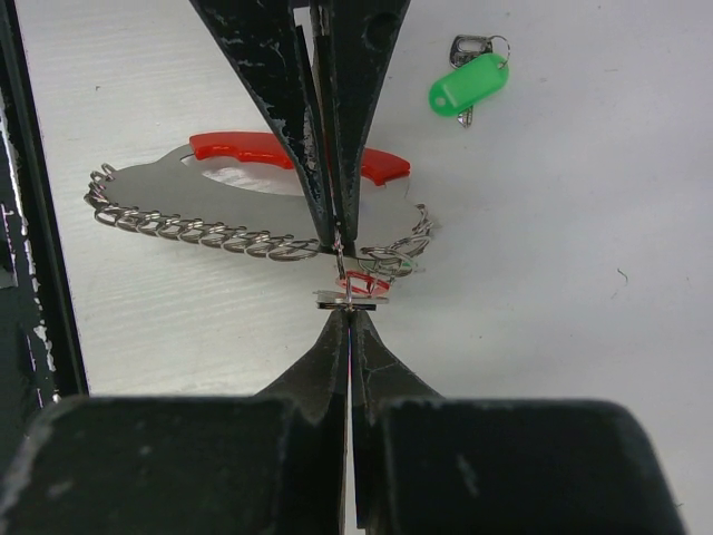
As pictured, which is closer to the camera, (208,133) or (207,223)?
(207,223)

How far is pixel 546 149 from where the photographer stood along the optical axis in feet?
0.82

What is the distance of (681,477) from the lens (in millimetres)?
252

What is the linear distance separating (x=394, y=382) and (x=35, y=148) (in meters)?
0.24

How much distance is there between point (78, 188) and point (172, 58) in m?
0.09

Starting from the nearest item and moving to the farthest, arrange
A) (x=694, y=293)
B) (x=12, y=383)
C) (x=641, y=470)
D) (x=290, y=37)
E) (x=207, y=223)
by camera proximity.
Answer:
1. (x=641, y=470)
2. (x=290, y=37)
3. (x=207, y=223)
4. (x=12, y=383)
5. (x=694, y=293)

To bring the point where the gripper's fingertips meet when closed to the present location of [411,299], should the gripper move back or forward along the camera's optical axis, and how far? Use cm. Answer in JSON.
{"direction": "forward", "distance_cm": 9.1}

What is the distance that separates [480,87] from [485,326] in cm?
13.2

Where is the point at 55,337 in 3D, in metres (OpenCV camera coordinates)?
(-0.157, 0.035, 0.224)

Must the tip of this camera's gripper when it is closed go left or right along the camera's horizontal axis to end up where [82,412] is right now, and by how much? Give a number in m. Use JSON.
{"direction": "left", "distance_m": 0.020}

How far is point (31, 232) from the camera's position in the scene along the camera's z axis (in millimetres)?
224

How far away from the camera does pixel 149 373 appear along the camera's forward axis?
0.749 feet

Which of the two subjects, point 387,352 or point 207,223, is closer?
point 387,352

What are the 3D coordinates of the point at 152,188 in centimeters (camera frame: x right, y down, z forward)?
(-9.5, -3.7, 20.1)

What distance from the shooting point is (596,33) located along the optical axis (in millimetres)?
255

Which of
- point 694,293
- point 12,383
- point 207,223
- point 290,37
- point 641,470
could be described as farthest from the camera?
point 694,293

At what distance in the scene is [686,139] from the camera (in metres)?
0.26

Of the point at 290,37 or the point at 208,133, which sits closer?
the point at 290,37

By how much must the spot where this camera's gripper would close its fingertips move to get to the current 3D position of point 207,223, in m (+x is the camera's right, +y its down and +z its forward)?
(-0.058, -0.035, 0.026)

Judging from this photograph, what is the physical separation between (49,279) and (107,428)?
0.24 m

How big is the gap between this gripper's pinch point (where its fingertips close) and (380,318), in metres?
0.09

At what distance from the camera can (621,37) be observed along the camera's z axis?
256 mm

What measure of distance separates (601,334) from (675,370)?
51mm

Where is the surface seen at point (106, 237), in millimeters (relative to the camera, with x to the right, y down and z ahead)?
(-132, -16, 228)

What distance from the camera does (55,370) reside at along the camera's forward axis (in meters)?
0.22

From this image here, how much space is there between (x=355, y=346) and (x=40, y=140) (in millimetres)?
221

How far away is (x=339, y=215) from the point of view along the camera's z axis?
14.1cm
